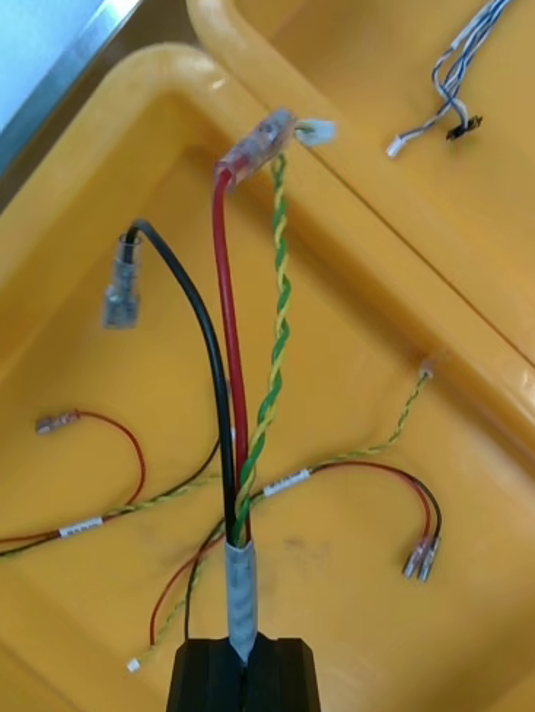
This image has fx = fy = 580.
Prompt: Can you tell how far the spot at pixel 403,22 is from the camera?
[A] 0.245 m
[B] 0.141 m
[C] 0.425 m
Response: [A]

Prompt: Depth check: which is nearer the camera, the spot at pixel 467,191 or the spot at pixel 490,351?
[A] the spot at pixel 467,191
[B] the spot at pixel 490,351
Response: [B]

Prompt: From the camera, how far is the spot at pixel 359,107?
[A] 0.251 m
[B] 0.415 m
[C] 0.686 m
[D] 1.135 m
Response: [A]

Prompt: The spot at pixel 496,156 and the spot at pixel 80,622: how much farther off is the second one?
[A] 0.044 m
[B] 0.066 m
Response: [A]

